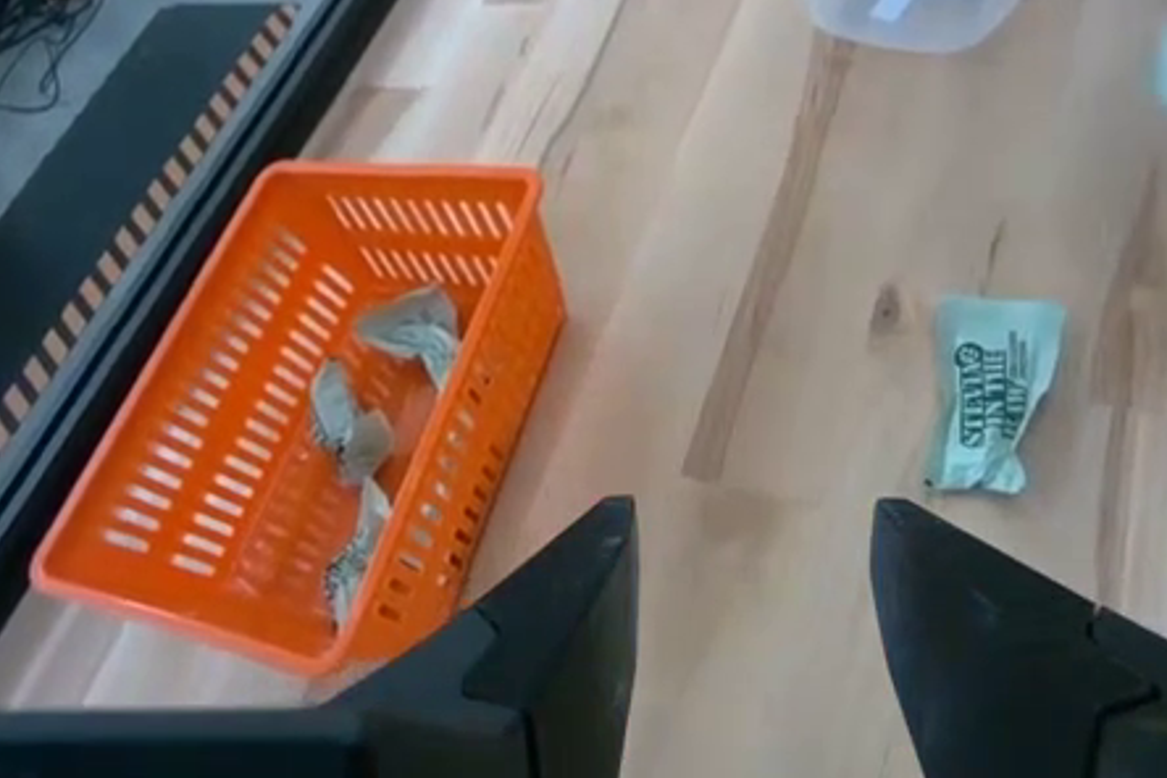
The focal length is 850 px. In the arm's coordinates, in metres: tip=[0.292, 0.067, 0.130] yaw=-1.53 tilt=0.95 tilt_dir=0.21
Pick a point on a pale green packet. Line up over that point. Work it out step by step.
Pale green packet: pixel (997, 335)
Spot straight below the gripper: (844, 735)
Gap right in the image ~ 0.056 m
Gap up in the image ~ 0.103 m
Image right, in the arm's axes = (cos(yaw), sin(yaw)) = (cos(-1.53), sin(-1.53)) = (0.041, -0.999)
Image up, in the arm's axes = (-sin(yaw), cos(yaw)) = (0.999, 0.041)
Move = gap right * image right + gap up * image up = 0.056 * (0.041, -0.999) + 0.103 * (0.999, 0.041) = (0.105, -0.052) m
New position = tip + move = (0.292, 0.067) + (0.105, -0.052) = (0.397, 0.015) m
Distance to move = sqrt(0.105**2 + (-0.052)**2) = 0.117 m
Lined up before moving (within 0.02 m)? 0.117 >= 0.02, so no
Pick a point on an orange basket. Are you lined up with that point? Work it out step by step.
Orange basket: pixel (208, 519)
Spot straight below the gripper: (844, 735)
Gap right in the image ~ -0.195 m
Gap up in the image ~ 0.072 m
Image right, in the arm's axes = (cos(yaw), sin(yaw)) = (cos(-1.53), sin(-1.53)) = (0.041, -0.999)
Image up, in the arm's axes = (-sin(yaw), cos(yaw)) = (0.999, 0.041)
Move = gap right * image right + gap up * image up = -0.195 * (0.041, -0.999) + 0.072 * (0.999, 0.041) = (0.064, 0.198) m
New position = tip + move = (0.292, 0.067) + (0.064, 0.198) = (0.356, 0.265) m
Distance to move = sqrt(0.064**2 + 0.198**2) = 0.208 m
Lined up (within 0.02 m)? 0.208 >= 0.02, so no
